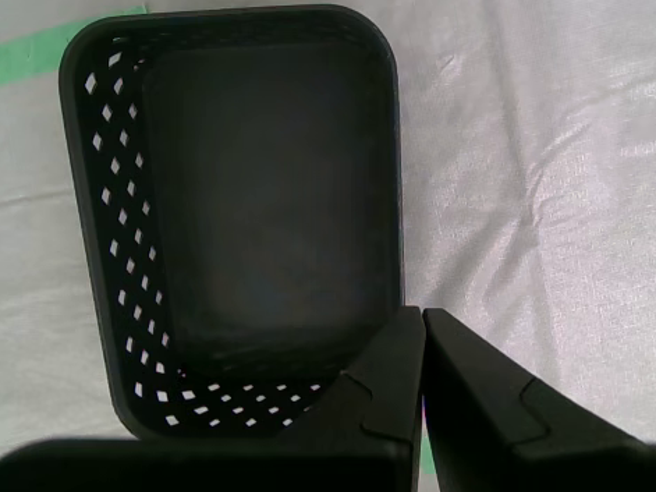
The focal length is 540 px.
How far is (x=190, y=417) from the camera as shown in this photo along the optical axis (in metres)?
0.284

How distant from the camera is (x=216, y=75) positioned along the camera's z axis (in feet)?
0.889

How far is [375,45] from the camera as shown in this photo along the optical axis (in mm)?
209

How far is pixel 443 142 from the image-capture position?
265 millimetres

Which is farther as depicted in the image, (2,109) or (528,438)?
(2,109)

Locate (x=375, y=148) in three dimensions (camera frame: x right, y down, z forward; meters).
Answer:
(0.024, -0.049, 0.269)

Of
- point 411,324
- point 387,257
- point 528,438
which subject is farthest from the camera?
point 387,257

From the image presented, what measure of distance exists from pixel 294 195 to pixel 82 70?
0.361 ft

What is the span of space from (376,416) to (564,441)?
0.021 m

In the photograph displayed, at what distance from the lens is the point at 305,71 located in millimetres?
264

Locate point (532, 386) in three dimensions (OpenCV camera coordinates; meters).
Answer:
(0.027, 0.019, 0.070)

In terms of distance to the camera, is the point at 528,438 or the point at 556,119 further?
the point at 556,119

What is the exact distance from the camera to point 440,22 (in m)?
0.250

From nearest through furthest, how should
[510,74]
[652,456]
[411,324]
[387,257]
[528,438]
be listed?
[652,456], [528,438], [411,324], [510,74], [387,257]

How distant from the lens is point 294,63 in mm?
264

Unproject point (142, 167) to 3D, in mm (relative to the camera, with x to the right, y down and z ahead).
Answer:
(-93, -40, 280)

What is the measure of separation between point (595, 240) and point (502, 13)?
0.403 feet

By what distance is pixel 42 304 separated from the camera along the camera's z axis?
31.8 centimetres

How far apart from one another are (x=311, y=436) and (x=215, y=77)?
24.3 centimetres

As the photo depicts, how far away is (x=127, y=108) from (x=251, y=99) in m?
0.059

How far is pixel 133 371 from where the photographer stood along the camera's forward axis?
0.272 meters

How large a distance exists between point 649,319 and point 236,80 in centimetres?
25.0

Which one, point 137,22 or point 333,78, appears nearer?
point 137,22
